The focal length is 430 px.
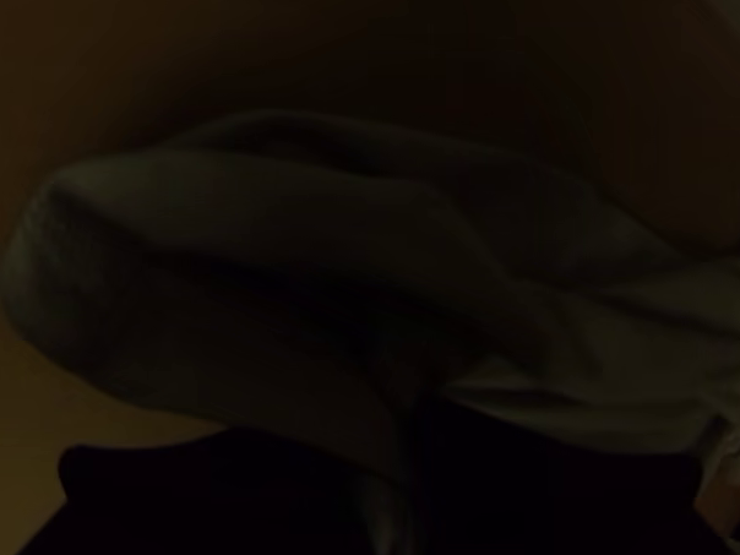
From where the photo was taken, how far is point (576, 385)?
0.473ft

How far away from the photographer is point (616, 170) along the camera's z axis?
0.471 feet

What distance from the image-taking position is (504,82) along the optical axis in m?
0.12

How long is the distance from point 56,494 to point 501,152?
6.57 inches

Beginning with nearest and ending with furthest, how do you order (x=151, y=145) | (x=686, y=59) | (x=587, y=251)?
(x=151, y=145) → (x=587, y=251) → (x=686, y=59)

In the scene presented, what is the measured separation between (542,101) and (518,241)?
50 mm

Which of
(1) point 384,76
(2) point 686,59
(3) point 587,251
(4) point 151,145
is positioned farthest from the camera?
(2) point 686,59

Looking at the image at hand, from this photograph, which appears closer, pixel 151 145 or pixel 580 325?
pixel 151 145

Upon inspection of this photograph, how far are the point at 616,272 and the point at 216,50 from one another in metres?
0.15

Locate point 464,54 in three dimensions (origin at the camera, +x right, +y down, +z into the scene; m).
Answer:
(0.029, -0.069, 0.115)

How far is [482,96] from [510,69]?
1.8cm

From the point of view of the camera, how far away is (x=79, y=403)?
0.08m

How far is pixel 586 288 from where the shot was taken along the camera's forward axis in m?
0.14

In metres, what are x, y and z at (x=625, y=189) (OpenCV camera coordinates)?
(0.102, -0.036, 0.146)

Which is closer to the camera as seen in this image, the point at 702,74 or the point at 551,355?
the point at 551,355

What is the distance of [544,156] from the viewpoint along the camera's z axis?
5.07 inches

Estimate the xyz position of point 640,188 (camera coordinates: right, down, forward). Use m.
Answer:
(0.114, -0.038, 0.150)

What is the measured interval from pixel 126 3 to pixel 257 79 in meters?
0.04

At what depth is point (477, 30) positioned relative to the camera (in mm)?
116

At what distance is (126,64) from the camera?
0.272ft

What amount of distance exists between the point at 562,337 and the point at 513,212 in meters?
0.05

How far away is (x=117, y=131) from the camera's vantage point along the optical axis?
8.4 centimetres

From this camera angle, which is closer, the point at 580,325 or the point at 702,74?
the point at 580,325
